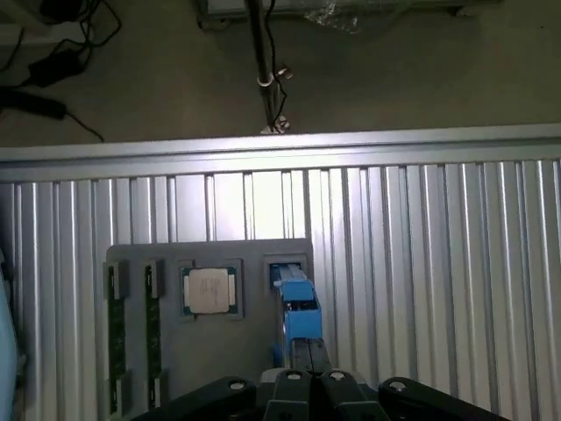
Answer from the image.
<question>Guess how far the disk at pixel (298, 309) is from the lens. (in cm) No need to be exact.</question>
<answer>19</answer>
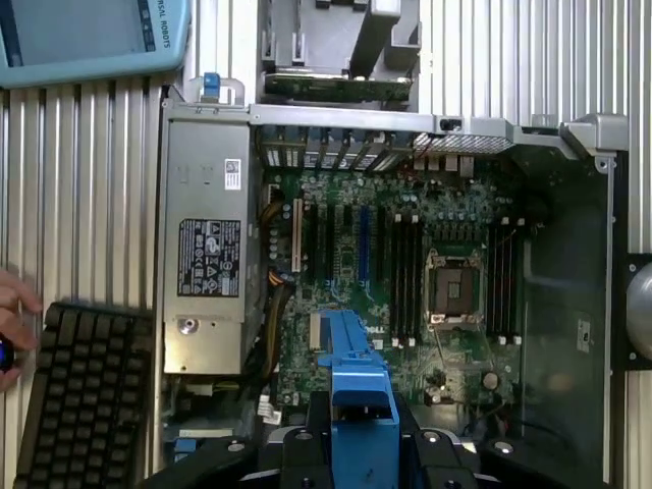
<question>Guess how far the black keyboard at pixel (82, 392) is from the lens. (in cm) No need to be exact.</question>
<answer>46</answer>
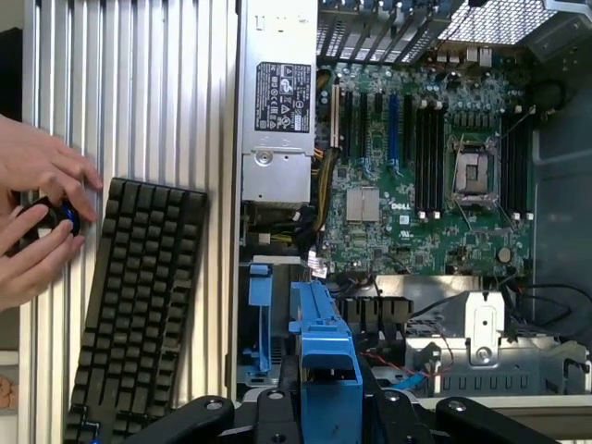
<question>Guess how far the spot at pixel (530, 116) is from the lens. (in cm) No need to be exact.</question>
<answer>50</answer>
